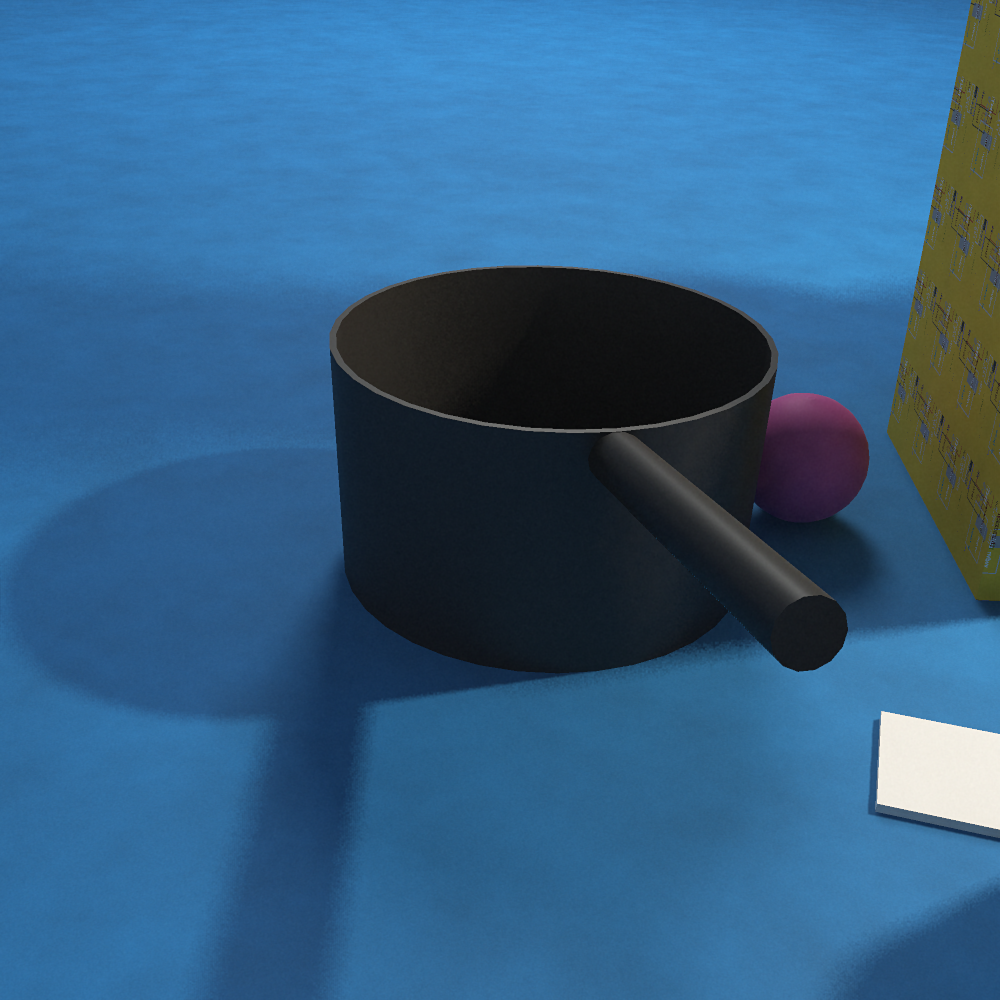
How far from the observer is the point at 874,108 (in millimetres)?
1608

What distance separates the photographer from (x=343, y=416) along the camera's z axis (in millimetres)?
538

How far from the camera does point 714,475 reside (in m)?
0.513

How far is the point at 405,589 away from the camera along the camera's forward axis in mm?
539

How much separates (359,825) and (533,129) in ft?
3.734

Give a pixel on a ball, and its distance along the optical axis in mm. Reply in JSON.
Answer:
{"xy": [810, 458], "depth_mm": 613}

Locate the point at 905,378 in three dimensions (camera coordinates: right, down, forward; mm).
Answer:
(233, -70, 720)

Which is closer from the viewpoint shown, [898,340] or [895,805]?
[895,805]

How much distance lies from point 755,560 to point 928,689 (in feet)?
0.727

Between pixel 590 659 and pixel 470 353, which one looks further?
pixel 470 353

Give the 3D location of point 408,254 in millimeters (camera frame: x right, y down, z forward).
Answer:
(-75, -202, 1029)

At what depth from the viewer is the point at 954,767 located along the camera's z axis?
1.581ft

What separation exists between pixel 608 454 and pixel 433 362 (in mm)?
209

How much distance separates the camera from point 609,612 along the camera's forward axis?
0.522 meters

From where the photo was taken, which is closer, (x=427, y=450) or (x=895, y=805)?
(x=895, y=805)

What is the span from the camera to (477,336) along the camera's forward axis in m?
0.659

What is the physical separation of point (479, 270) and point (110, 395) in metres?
0.267

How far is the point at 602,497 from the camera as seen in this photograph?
0.492 meters
